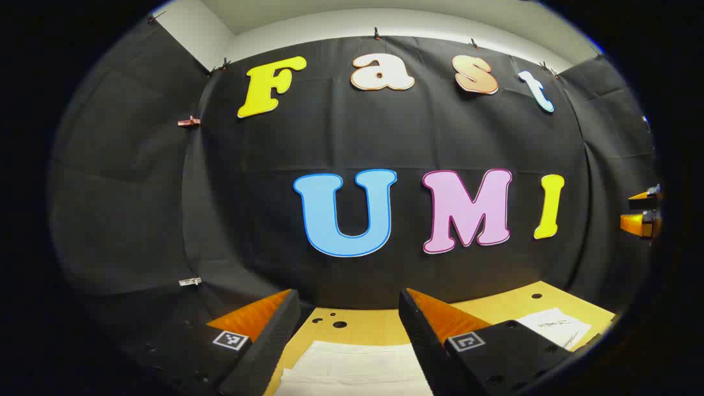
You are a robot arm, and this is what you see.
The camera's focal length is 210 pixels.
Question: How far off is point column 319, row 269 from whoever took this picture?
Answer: 706 millimetres

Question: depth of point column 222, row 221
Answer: 709 millimetres

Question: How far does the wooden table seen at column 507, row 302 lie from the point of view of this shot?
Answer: 603 millimetres

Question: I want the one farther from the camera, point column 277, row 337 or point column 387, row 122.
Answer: point column 387, row 122

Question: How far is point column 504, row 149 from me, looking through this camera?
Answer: 620 millimetres

